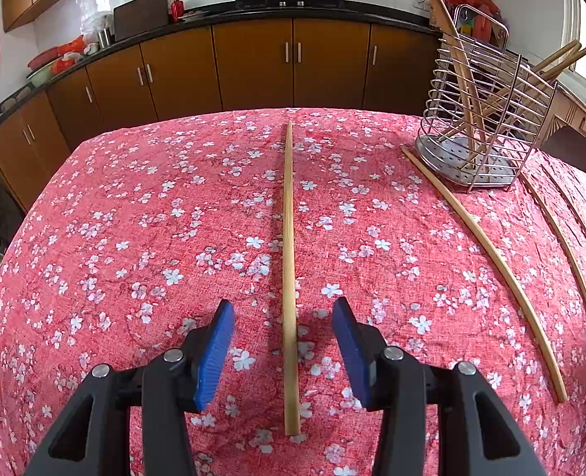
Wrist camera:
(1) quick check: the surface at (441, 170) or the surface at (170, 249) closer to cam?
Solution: The surface at (170, 249).
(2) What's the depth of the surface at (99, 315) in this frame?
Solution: Approximately 11.6 cm.
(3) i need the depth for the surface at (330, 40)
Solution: Approximately 93.8 cm.
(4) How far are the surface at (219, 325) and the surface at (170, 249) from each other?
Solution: Approximately 7.8 cm.
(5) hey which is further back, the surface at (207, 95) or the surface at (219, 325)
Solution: The surface at (207, 95).
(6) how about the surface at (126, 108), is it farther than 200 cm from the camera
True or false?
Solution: False.
